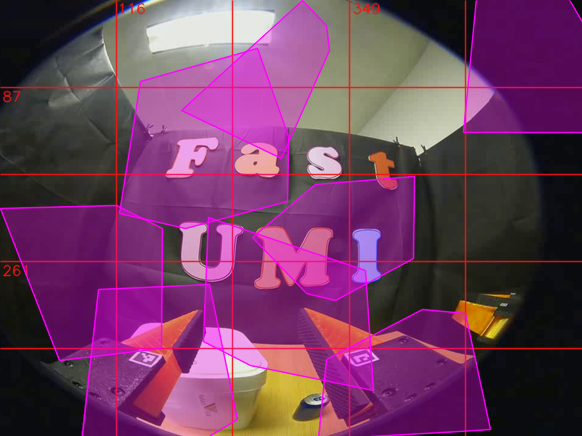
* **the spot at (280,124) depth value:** 211.2 centimeters
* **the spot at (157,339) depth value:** 7.0 centimeters
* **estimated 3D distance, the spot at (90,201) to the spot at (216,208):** 61.7 centimeters
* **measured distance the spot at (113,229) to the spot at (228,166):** 73.5 centimeters
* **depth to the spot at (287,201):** 85.2 centimeters
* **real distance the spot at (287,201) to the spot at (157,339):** 80.2 centimeters
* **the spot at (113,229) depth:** 67.6 centimeters
